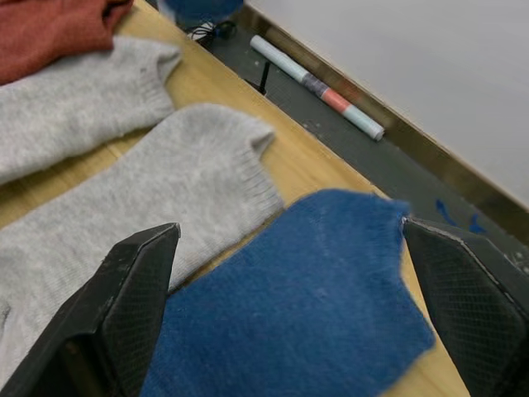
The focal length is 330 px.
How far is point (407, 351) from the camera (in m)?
0.154
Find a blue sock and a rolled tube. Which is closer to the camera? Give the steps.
Blue sock: at (307, 306), depth ≈ 15.9 cm
Rolled tube: at (318, 87), depth ≈ 105.7 cm
Depths: 15.9 < 105.7
Closer: blue sock
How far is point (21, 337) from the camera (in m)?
0.133
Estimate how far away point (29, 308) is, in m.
0.140
